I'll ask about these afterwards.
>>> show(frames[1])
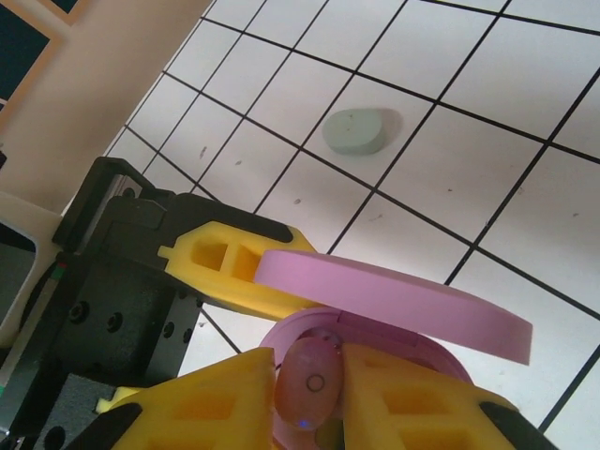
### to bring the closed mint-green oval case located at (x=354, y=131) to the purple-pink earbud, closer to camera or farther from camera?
Closer

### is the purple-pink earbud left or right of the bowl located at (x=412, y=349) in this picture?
Left

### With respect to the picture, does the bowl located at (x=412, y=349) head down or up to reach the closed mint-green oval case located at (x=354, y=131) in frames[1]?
Up

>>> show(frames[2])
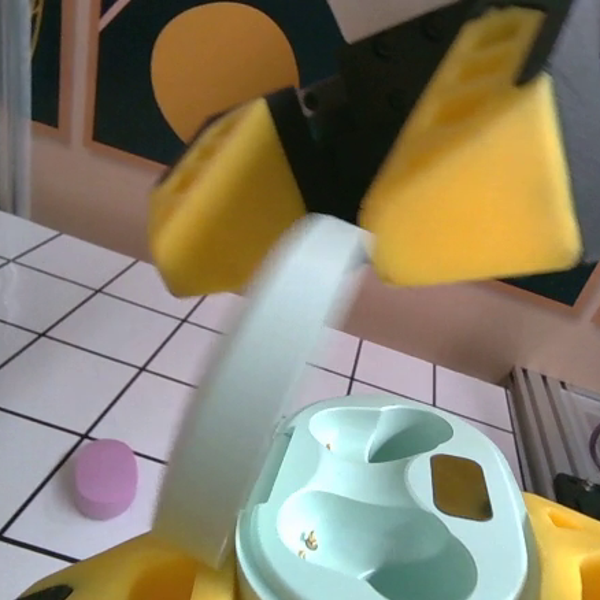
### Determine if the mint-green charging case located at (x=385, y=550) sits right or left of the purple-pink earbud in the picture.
Right

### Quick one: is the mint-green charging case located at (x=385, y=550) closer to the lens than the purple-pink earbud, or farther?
Closer

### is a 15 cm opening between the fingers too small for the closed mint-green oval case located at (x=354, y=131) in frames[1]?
No

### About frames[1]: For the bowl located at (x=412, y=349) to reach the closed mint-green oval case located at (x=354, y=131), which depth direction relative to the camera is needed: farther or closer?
Farther

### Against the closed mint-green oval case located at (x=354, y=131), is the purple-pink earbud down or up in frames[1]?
Down

